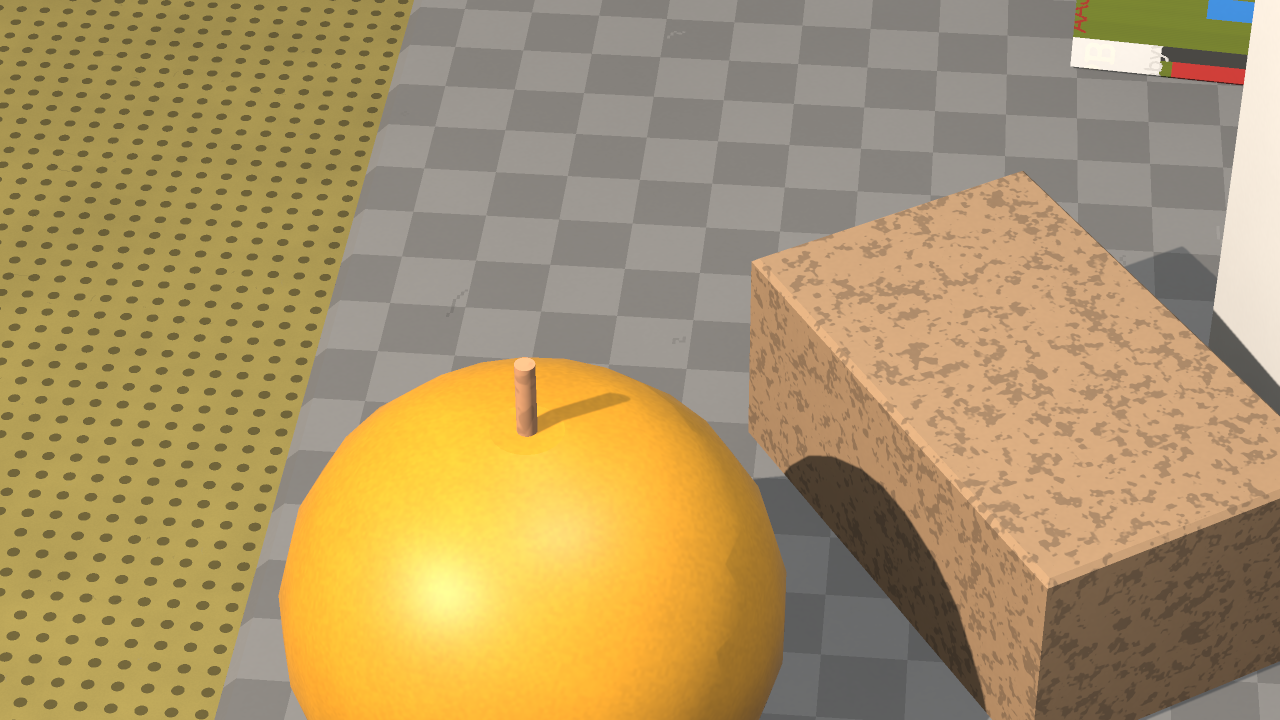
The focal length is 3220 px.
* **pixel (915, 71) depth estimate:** 54.2 centimetres
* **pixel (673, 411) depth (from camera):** 39.4 centimetres
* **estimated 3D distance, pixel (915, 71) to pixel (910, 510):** 13.4 centimetres
